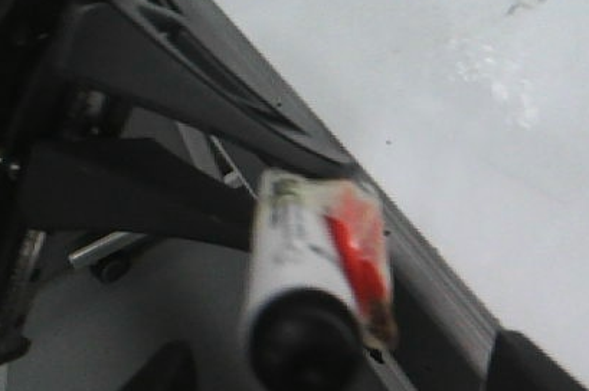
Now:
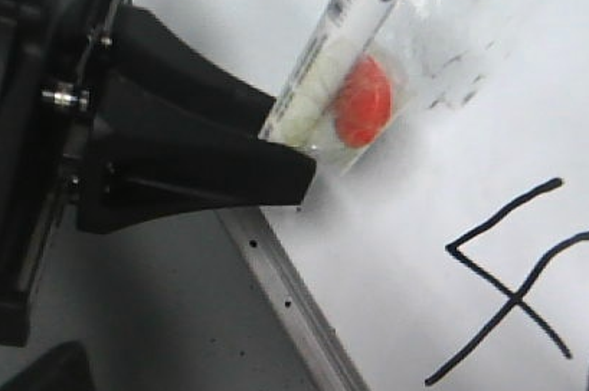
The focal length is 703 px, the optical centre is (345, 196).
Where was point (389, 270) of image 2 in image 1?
[490, 176]
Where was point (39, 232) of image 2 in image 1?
on the gripper
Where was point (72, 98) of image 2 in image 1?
moved
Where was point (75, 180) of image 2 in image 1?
moved
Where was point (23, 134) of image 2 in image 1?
moved
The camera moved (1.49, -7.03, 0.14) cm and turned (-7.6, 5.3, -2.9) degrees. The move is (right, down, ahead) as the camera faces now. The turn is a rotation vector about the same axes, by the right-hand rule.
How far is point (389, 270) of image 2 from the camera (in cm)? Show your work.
Same point in image 1: (490, 176)
Lens distortion: small
Without the rotation = (490, 176) rotated by (7.6, -5.3, 2.9) degrees = (428, 88)
Shift in y = 88 - 270 = -182 px
Pixels from centre = 88 - 196 = -108 px
Depth = (focal length · move down - pixels from centre · move ahead) / shift = (703 · (-7.03) - (-108) · 0.14) / (-182) = (-4942.09 - (-15.12)) / (-182) = -4926.97 / (-182) = 27.1 cm
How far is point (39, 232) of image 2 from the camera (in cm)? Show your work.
Same point in image 1: it moves with the camera, so can't triangulate
Depth ≈ 18.3 cm
